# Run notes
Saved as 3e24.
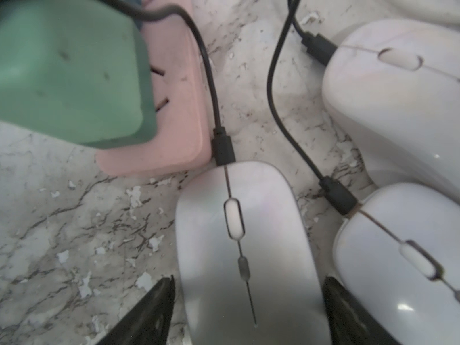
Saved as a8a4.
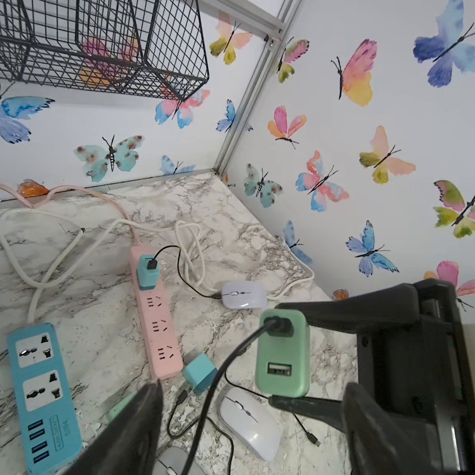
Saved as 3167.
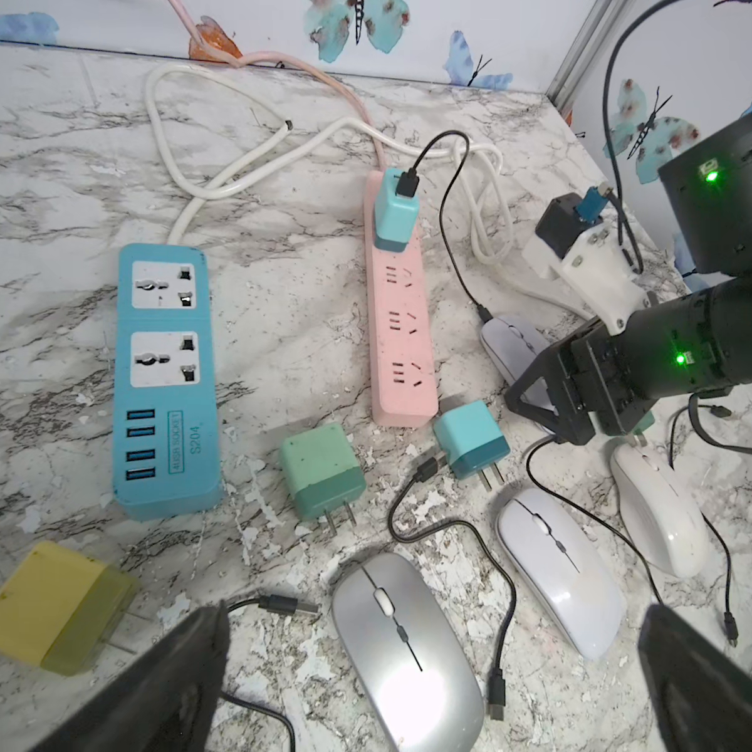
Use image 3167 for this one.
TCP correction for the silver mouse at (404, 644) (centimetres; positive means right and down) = -1.2, 13.7
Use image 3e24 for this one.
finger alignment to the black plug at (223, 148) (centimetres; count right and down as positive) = -1.0, -5.6
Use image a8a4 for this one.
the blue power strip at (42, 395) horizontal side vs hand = left
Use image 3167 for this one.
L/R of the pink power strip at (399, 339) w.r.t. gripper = left
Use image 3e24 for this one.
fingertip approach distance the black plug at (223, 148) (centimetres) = 3.0
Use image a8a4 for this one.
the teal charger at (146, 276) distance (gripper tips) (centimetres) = 37.6
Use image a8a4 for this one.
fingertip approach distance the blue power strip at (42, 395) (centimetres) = 14.0
